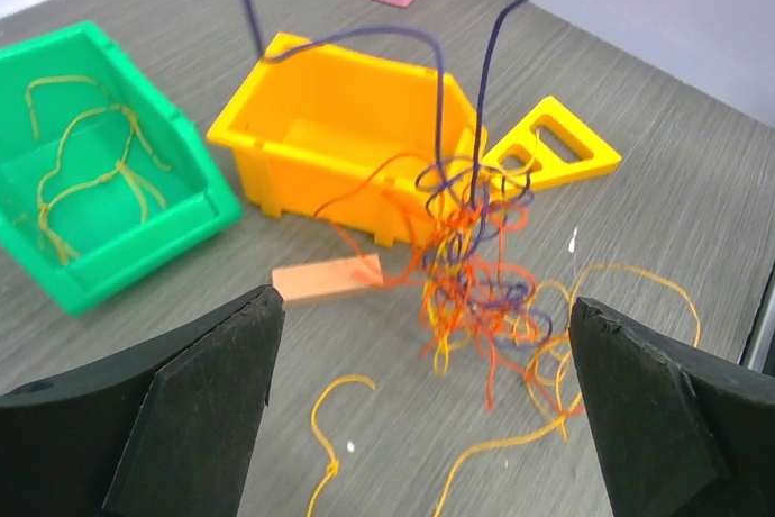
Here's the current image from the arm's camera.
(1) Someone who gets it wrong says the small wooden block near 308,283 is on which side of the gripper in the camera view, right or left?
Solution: right
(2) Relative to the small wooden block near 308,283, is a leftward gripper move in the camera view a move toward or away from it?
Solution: toward
